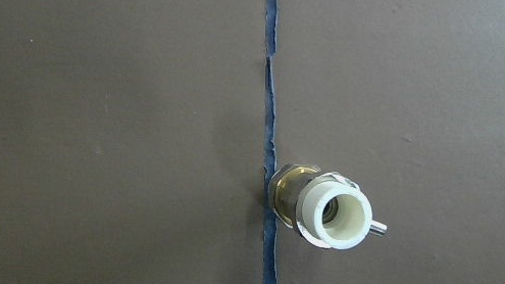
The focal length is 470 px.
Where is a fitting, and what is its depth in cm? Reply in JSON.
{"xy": [309, 193], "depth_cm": 25.6}
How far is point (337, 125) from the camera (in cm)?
35.1
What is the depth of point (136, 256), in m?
0.309
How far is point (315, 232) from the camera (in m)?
0.240
